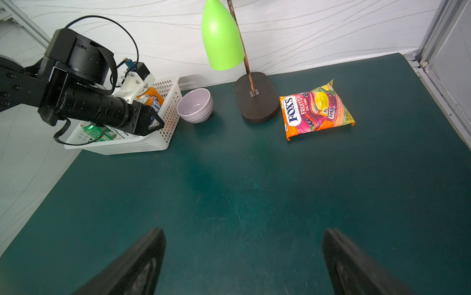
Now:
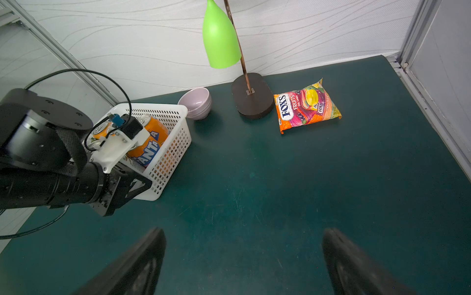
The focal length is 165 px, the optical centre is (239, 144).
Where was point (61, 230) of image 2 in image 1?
[57, 240]
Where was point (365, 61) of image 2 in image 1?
[380, 60]
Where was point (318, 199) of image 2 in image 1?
[329, 217]
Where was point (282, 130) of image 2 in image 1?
[288, 136]
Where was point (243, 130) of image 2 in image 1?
[246, 135]
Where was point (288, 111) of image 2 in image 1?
[295, 116]
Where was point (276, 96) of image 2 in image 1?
[282, 98]
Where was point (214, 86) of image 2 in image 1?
[215, 86]
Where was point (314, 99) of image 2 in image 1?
[325, 103]
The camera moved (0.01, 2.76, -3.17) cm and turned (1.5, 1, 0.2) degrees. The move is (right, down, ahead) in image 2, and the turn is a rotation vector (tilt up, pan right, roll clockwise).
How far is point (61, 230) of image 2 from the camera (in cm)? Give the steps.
Match in image 1: (57, 240)
Lens distortion: small, but non-square pixels can throw off triangulation
Depth by eye ≈ 46.1 cm
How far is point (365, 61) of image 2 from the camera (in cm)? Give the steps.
Match in image 1: (380, 60)
Lens distortion: small, but non-square pixels can throw off triangulation
Depth by eye ≈ 52.2 cm
